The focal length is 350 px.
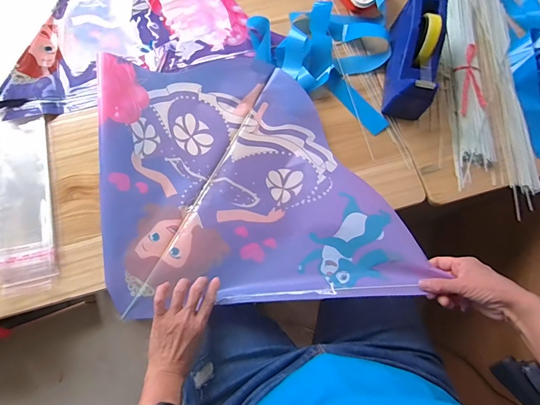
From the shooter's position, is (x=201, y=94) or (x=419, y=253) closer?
(x=419, y=253)

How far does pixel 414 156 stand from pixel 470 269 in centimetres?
24.3

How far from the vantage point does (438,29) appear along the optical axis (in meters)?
0.62

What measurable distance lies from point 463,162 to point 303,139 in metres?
0.30

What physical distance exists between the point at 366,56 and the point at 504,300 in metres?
0.50

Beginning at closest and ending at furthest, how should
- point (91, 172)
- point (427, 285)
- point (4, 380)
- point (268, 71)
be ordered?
point (427, 285), point (91, 172), point (268, 71), point (4, 380)

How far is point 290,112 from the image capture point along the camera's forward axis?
0.66 m

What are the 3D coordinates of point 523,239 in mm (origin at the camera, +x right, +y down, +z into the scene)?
(550, 82, 806)

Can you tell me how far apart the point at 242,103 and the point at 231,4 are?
23.0cm

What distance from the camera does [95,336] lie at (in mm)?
985

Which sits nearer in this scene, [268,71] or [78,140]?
[78,140]

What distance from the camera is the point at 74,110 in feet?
2.06

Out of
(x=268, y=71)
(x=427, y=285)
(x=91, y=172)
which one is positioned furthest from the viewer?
(x=268, y=71)

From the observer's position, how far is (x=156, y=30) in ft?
2.28

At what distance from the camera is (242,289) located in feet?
1.85

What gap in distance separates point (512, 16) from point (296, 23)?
485 millimetres

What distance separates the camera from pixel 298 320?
1.07m

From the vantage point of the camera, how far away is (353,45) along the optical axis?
0.72 meters

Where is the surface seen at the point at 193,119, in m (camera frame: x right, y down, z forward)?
(-0.146, -0.157, 0.643)

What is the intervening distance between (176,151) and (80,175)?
177 mm

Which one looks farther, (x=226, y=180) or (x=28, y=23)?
(x=28, y=23)

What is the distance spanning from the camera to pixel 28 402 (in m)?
0.95

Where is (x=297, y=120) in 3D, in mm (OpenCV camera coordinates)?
(49, -153, 651)
